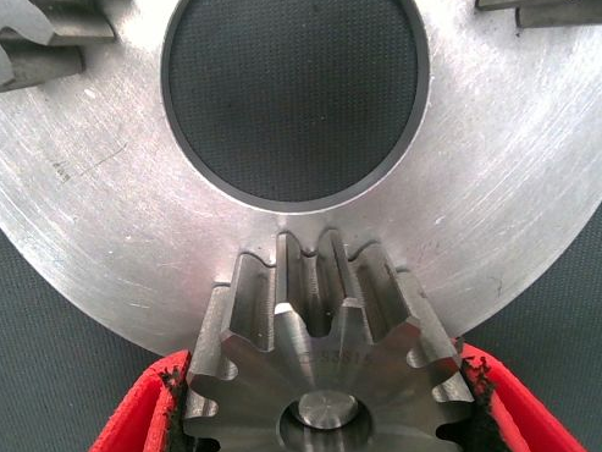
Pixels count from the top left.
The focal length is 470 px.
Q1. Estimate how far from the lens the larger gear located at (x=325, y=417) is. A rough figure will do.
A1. 8 centimeters

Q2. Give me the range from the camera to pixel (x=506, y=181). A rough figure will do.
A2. 10 centimeters

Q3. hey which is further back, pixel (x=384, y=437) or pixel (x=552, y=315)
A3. pixel (x=552, y=315)

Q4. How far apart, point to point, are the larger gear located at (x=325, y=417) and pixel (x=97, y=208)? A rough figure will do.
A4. 6 centimeters

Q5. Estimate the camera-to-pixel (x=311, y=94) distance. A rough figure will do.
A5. 9 centimeters

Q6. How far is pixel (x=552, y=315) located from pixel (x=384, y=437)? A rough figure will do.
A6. 6 centimeters

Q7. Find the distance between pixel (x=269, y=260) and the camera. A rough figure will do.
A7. 10 centimeters

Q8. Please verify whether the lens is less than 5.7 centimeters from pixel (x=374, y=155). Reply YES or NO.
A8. NO

